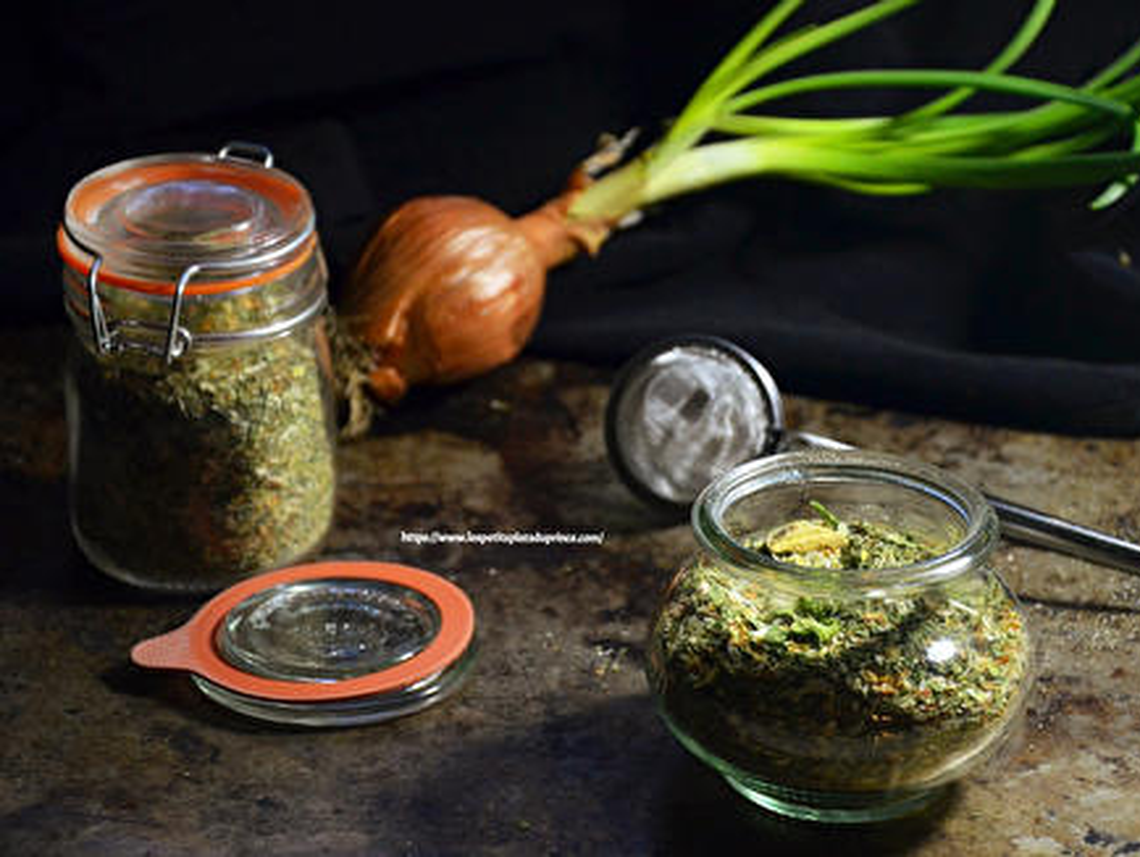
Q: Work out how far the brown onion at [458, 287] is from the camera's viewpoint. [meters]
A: 0.634
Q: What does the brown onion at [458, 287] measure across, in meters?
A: 0.055
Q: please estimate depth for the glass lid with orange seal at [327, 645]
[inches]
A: 20.3
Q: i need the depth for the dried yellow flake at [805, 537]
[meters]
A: 0.464
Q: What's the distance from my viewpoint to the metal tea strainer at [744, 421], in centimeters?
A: 58.5
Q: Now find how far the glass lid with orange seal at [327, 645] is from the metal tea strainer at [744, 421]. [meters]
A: 0.134
